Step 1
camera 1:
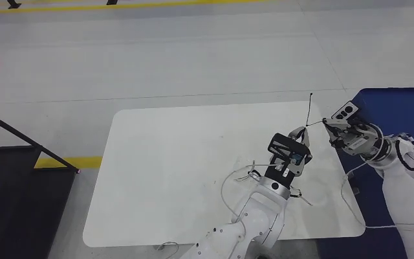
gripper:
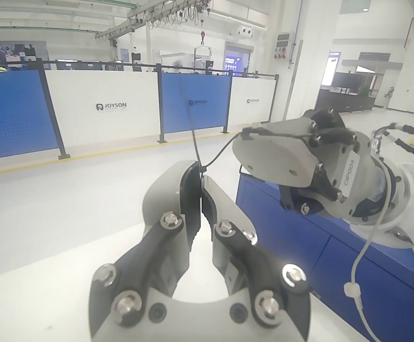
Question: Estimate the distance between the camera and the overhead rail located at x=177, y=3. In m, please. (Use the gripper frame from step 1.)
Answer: Approximately 5.17 metres

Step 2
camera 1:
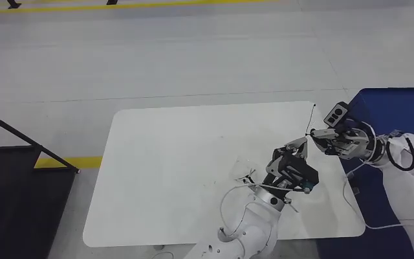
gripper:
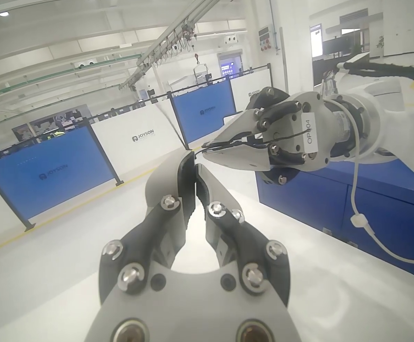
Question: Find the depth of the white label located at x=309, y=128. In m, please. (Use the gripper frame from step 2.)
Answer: Approximately 0.18 metres

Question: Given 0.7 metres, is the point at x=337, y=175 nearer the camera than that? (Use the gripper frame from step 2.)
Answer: Yes

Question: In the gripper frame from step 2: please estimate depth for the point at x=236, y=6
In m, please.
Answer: Approximately 5.46 metres

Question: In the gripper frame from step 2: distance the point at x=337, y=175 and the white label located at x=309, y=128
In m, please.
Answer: Approximately 0.32 metres

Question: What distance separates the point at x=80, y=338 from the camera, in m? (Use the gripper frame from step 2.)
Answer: Approximately 0.33 metres

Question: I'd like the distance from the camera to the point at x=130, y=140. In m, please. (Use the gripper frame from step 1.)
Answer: Approximately 3.14 metres

